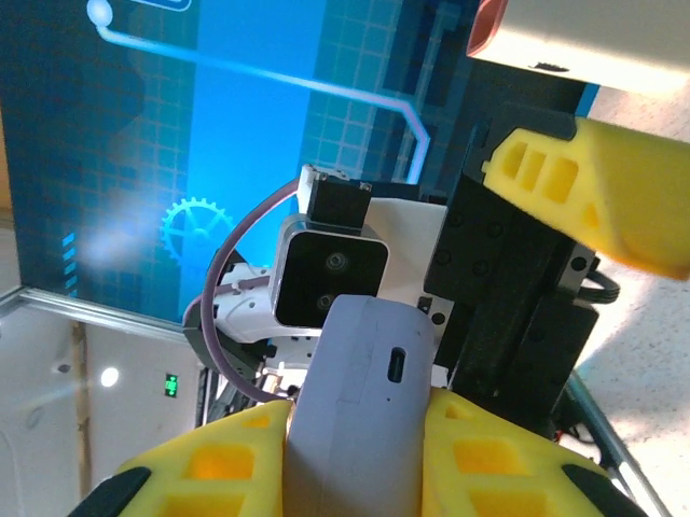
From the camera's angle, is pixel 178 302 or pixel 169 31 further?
pixel 178 302

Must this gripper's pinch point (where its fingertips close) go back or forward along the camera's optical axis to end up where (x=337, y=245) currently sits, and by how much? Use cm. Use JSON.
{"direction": "forward", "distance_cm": 6.6}

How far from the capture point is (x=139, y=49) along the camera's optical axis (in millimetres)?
671

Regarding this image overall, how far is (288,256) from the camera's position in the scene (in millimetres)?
157

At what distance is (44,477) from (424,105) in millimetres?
4005

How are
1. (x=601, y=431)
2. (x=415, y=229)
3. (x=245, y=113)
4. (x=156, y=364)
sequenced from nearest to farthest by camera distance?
(x=415, y=229)
(x=601, y=431)
(x=245, y=113)
(x=156, y=364)

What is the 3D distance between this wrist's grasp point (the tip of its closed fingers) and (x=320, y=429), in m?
0.021

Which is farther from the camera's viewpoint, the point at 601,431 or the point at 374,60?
the point at 374,60

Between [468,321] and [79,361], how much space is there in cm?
383.2

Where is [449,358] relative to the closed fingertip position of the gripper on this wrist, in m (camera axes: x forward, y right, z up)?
(0.089, 0.043, -0.007)

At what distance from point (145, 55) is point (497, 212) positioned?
2.353 feet

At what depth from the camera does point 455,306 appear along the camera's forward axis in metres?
0.175

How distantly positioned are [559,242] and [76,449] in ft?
14.508

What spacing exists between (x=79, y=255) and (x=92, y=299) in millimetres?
98

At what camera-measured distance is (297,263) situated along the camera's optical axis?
15.9 cm

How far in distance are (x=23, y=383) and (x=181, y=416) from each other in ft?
4.873

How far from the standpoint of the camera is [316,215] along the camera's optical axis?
0.542 feet

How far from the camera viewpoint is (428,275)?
0.557 feet

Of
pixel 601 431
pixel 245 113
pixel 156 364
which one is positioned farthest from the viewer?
pixel 156 364

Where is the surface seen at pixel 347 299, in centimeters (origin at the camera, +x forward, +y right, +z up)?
(9.9, 0.0, -0.9)

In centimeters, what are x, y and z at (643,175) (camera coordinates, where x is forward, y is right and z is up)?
(7.7, 5.5, 1.6)

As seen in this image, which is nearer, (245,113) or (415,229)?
(415,229)

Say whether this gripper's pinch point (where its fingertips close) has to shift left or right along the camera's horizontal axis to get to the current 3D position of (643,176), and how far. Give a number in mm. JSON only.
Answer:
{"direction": "right", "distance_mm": 53}

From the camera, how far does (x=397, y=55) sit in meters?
0.648

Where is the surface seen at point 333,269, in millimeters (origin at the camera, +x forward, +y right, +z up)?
(163, -5, -3)

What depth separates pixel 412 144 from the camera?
698 millimetres

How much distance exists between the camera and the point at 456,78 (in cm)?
65.5
